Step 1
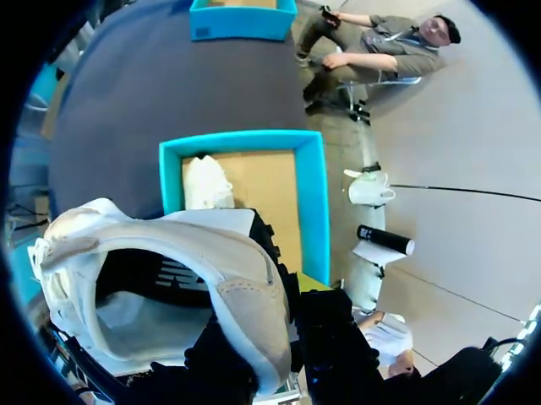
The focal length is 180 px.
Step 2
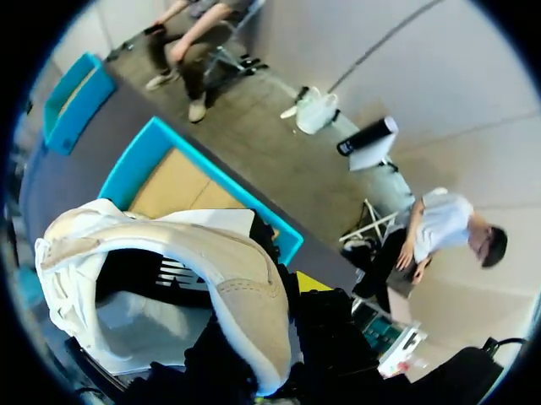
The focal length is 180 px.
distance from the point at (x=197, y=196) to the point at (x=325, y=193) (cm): 111
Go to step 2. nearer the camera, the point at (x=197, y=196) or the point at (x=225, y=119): point at (x=197, y=196)
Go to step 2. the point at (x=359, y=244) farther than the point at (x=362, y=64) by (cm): 46
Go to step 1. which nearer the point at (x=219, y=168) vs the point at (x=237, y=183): point at (x=219, y=168)
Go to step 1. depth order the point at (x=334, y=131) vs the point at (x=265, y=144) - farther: point at (x=334, y=131)
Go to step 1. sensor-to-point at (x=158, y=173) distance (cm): 36
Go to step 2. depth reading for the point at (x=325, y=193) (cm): 135
